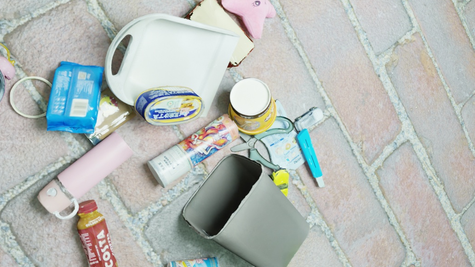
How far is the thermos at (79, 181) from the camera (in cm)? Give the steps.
Opposite edges: (48, 212), (122, 138)
Actual size across the view: about 21.8 cm
Apparent size = sqrt((122 - 48)^2 + (212 - 138)^2) = 105 px
Focal length: about 420 px
Depth = focal length * actual size / apparent size = 420 * 21.8 / 105 = 87.2 cm
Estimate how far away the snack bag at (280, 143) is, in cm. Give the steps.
Opposite edges: (275, 102), (305, 160)
Actual size across the view: about 17.0 cm
Apparent size = sqrt((305 - 275)^2 + (160 - 102)^2) = 65 px
Depth = focal length * actual size / apparent size = 420 * 17.0 / 65 = 109.8 cm
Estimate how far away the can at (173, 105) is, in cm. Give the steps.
Opposite edges: (134, 107), (203, 104)
Actual size across the view: about 14.7 cm
Apparent size = sqrt((203 - 134)^2 + (107 - 104)^2) = 69 px
Depth = focal length * actual size / apparent size = 420 * 14.7 / 69 = 89.5 cm
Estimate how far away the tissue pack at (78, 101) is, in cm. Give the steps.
Opposite edges: (79, 64), (69, 132)
Actual size across the view: about 14.1 cm
Apparent size = sqrt((79 - 69)^2 + (132 - 64)^2) = 69 px
Depth = focal length * actual size / apparent size = 420 * 14.1 / 69 = 85.8 cm
